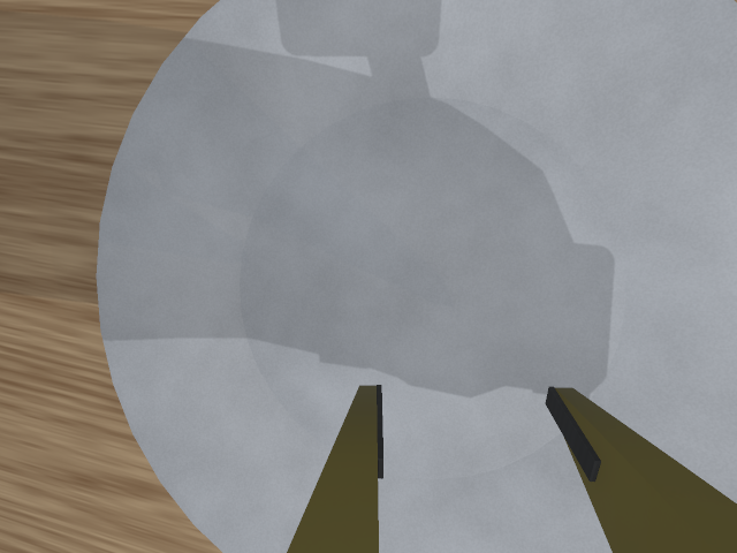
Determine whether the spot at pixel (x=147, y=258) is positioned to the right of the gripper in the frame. no
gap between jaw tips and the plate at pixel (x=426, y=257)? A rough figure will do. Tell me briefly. Distance from the fingertips to the plate: 5 centimeters.
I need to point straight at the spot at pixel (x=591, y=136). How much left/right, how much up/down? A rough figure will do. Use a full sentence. Relative to where the gripper currently aims, the spot at pixel (x=591, y=136) lies 4 centimeters to the right and 7 centimeters up.
